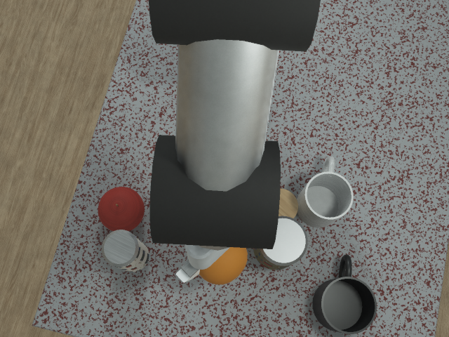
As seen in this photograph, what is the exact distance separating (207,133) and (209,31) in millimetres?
92

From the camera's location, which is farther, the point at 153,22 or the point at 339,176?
the point at 339,176

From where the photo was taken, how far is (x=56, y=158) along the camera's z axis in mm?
1808

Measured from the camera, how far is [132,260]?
30.09 inches

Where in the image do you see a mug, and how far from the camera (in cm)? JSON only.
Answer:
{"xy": [325, 197], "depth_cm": 92.2}

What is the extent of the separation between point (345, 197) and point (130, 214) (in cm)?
34.3

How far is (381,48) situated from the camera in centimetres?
99.6

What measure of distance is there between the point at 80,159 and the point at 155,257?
3.282 feet

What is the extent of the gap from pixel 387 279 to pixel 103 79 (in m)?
1.301

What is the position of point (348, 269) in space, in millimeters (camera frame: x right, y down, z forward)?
(191, 155, 831)

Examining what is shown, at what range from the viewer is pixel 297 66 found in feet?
3.229

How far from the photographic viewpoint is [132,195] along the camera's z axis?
86.0 cm

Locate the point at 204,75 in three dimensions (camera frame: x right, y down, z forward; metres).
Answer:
(-0.016, -0.072, 0.420)

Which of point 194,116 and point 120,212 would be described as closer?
point 194,116

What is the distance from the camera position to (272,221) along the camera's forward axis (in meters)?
0.490

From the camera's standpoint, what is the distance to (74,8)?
1945mm

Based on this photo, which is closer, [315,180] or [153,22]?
[153,22]

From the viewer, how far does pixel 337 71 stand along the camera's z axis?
983mm
